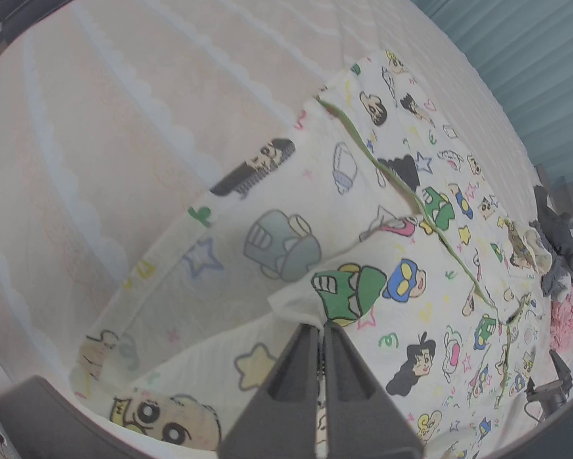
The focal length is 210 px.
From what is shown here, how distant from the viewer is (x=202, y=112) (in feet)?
0.430

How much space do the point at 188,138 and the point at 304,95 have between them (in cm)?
10.3

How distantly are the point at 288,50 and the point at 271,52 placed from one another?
0.021 m

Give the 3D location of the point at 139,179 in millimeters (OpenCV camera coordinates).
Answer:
(-91, -28, 112)

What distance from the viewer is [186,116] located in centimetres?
12.7

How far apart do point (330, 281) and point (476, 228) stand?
0.249 metres

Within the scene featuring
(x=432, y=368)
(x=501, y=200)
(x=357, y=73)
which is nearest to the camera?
(x=432, y=368)

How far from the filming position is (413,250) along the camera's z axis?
15.6 cm

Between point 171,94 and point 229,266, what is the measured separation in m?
0.131

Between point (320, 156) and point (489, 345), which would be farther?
point (489, 345)

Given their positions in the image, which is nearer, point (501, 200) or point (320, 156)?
point (320, 156)

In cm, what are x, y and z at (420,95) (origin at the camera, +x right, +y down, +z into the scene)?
(19.6, -20.3, 22.9)

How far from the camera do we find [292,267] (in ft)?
0.411

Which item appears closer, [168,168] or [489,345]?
[168,168]

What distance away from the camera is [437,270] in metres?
0.166

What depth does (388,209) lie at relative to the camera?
0.158 metres

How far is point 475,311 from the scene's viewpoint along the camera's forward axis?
0.590 ft

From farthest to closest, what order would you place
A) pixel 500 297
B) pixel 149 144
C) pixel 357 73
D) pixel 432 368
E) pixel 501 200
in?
pixel 501 200 > pixel 500 297 > pixel 357 73 > pixel 432 368 > pixel 149 144

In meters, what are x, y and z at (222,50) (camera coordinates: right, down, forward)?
(-0.065, -0.160, 0.146)

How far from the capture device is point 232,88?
0.141 m

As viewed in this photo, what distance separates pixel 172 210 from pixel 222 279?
0.161 ft

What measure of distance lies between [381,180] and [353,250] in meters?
0.071

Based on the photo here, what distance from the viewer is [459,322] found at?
167 mm
